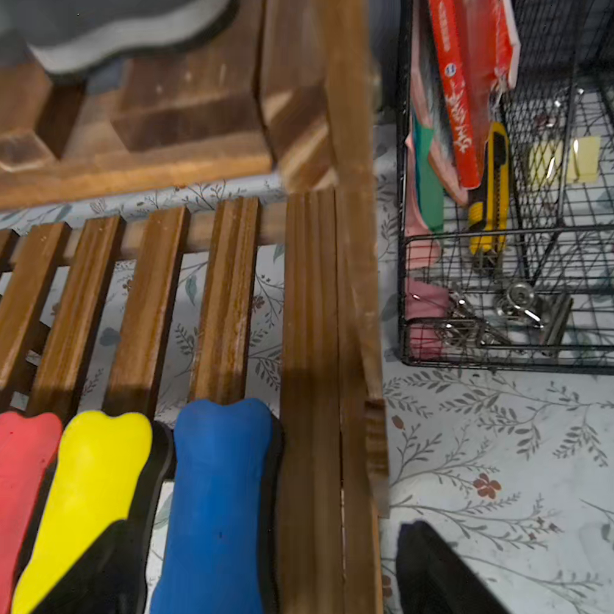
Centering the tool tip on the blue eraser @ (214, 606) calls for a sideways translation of 0.7 inches left.
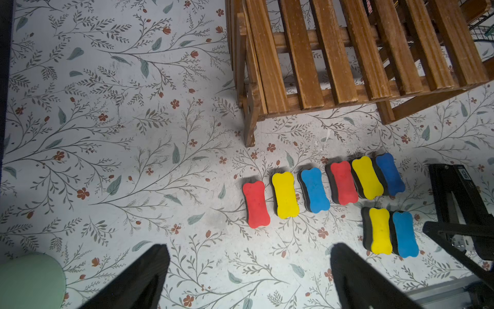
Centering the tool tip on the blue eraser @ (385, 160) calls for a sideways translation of 9.9 inches right.
